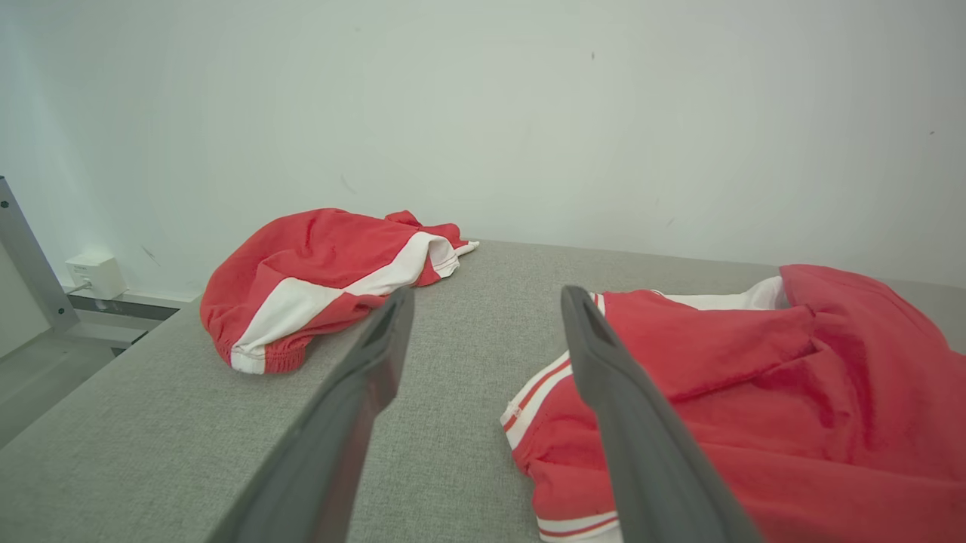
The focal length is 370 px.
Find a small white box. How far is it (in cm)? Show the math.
Location: (94, 276)
Edges: (87, 252), (105, 298)
Size in the image = sqrt((105 - 87)**2 + (298 - 252)**2) = 49 px
True size ~ 10.5 cm
Depth = focal length * true size / size in the image = 370 * 10.5 / 49 = 79.3 cm
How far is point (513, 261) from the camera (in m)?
0.435
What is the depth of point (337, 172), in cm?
65.0
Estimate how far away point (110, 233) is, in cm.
73.8
